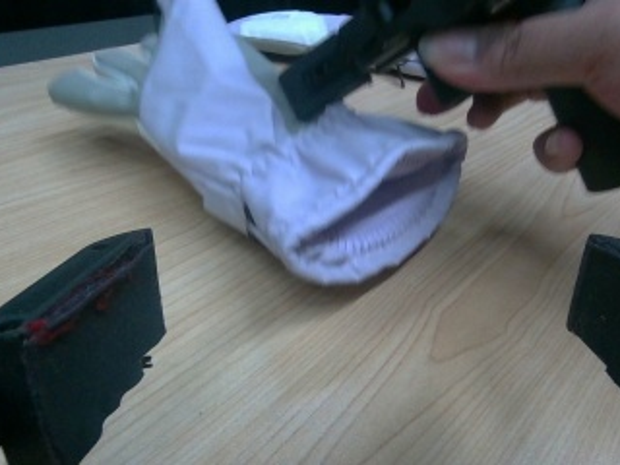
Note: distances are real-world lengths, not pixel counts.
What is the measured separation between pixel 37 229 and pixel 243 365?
13.5 centimetres

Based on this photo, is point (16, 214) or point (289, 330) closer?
point (289, 330)

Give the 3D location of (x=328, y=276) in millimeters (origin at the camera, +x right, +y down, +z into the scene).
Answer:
(7, 17, 164)

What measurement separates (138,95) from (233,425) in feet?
0.594

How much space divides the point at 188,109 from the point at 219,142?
0.086 ft

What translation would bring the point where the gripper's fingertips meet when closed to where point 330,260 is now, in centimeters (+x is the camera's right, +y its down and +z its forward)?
(-0.6, 0.3, 5.1)

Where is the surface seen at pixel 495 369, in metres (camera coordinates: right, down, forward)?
(0.067, 0.049, 0.148)

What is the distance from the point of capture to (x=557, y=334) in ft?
0.524

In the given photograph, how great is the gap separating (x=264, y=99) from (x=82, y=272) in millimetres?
143

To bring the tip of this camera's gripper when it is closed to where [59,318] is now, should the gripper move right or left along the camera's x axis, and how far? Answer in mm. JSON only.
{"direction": "left", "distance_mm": 49}

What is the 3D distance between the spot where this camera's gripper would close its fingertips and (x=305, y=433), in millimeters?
59

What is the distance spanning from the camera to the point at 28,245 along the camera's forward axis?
0.201 m

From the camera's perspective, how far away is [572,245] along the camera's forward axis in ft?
0.667

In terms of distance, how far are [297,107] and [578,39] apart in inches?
4.29

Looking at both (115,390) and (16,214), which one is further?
(16,214)

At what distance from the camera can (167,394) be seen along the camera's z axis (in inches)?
5.56

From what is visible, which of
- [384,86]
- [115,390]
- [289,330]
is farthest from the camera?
[384,86]

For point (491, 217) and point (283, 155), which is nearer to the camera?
point (283, 155)

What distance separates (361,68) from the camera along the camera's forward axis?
0.168 meters

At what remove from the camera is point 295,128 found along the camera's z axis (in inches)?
7.45

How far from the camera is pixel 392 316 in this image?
16.8 centimetres

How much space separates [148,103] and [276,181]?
0.091 metres

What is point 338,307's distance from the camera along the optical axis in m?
0.172

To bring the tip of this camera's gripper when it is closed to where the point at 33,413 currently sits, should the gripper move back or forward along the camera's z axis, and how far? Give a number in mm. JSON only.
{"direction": "back", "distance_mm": 55}

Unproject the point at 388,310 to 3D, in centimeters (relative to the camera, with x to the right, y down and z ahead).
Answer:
(3.2, 3.2, 17.0)

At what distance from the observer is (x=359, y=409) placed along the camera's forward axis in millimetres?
136

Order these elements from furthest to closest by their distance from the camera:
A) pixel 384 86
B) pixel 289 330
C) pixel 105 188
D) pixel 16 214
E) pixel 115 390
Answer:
pixel 384 86 → pixel 105 188 → pixel 16 214 → pixel 289 330 → pixel 115 390
